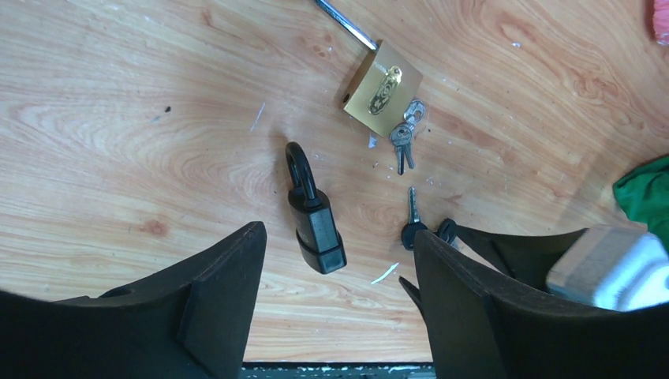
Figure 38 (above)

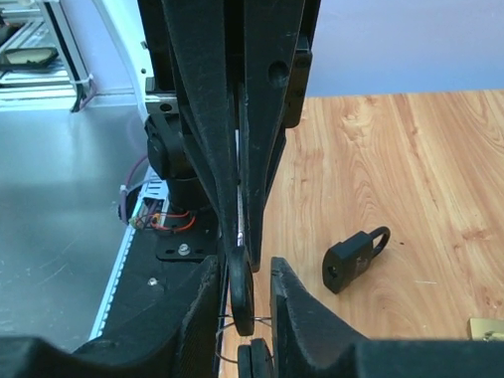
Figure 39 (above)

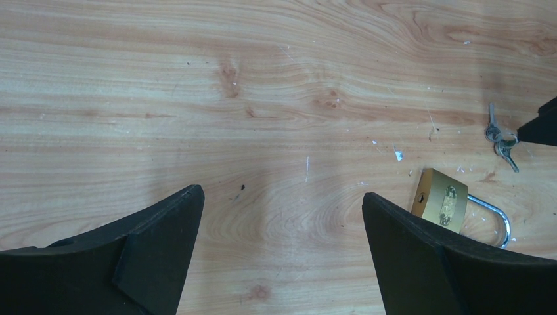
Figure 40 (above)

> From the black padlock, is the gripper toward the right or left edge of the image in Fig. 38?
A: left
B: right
B
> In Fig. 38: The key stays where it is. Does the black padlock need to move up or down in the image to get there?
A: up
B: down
A
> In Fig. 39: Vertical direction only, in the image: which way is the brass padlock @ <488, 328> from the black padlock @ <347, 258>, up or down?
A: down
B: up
A
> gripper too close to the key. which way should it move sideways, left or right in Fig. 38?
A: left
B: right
A
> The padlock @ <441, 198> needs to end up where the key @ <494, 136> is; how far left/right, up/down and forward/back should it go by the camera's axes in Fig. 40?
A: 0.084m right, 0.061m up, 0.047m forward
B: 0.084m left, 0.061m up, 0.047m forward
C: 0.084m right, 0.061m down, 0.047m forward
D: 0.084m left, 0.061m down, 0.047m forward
A
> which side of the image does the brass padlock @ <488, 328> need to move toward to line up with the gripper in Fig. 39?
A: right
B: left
B
